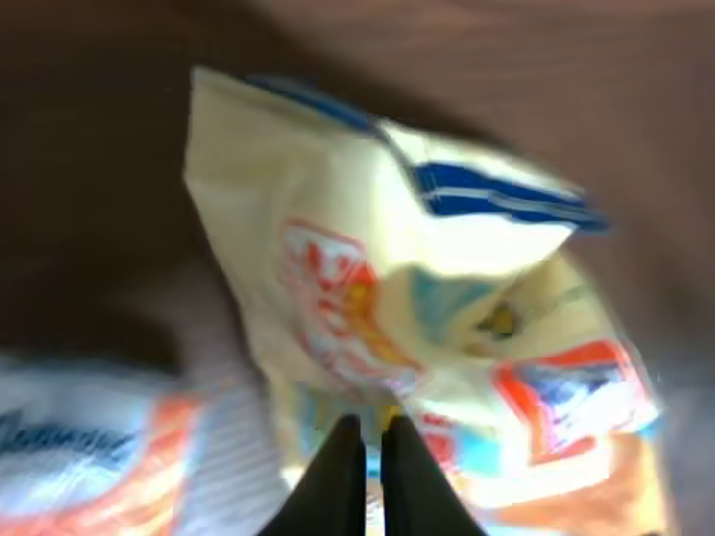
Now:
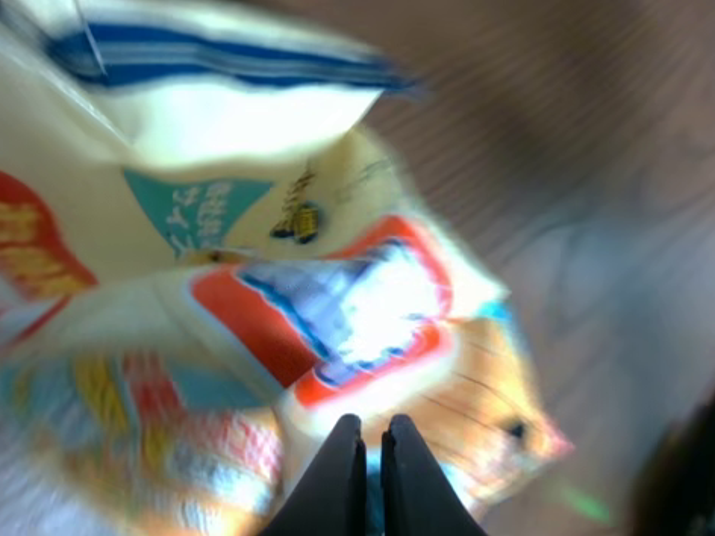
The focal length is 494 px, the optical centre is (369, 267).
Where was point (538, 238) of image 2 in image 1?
[671, 388]
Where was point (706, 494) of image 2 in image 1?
out of view
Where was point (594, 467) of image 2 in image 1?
out of view
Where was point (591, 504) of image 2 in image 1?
out of view
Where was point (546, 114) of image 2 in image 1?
[704, 277]
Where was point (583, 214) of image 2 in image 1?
out of view
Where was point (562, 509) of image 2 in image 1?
out of view
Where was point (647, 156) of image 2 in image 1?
out of view
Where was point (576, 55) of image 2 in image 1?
out of view
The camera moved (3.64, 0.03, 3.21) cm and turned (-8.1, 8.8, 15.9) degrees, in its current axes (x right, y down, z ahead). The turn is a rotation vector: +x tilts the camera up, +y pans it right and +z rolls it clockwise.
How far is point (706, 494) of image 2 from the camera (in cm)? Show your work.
In image 1: out of view, so can't triangulate
Estimated depth: about 31.5 cm
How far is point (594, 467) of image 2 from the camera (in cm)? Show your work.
In image 1: out of view, so can't triangulate
Estimated depth: about 26.9 cm
